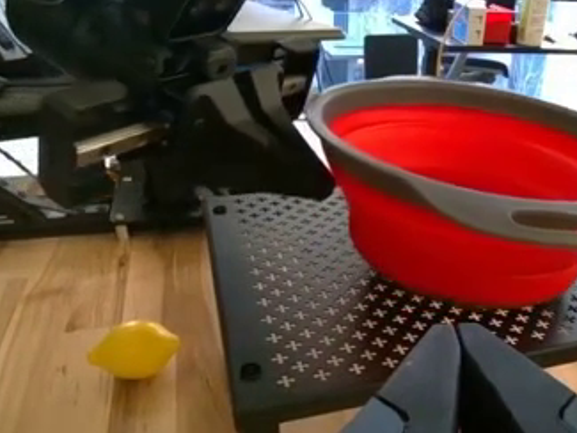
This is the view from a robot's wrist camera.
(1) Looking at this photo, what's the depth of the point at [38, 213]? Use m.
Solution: 0.675 metres.
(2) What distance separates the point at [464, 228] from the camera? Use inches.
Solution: 9.5 inches.
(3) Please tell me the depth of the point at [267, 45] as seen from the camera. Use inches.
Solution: 14.2 inches.
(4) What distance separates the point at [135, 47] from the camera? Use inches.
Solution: 12.4 inches.
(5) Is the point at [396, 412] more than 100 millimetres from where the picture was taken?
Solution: No.
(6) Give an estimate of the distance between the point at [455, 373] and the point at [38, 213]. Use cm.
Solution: 66.0 centimetres.
